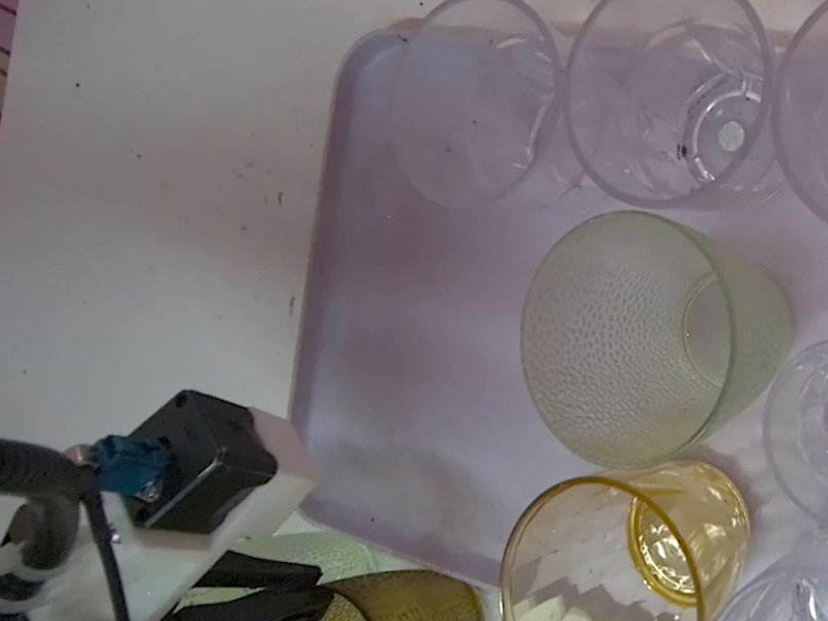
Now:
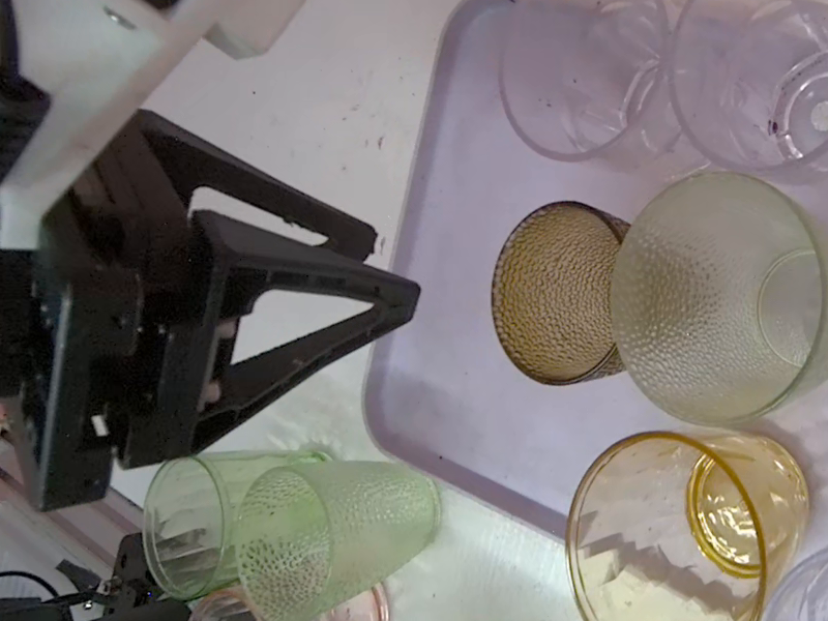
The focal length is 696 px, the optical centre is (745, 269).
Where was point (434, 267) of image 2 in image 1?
[349, 323]
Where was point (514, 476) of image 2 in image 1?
[450, 529]
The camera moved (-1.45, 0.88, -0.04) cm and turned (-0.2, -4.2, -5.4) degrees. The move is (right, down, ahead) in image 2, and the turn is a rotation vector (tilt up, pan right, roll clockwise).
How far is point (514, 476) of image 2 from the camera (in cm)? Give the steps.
In image 1: (450, 529)
Lens distortion: small, but non-square pixels can throw off triangulation
Depth by eye ≈ 39.0 cm
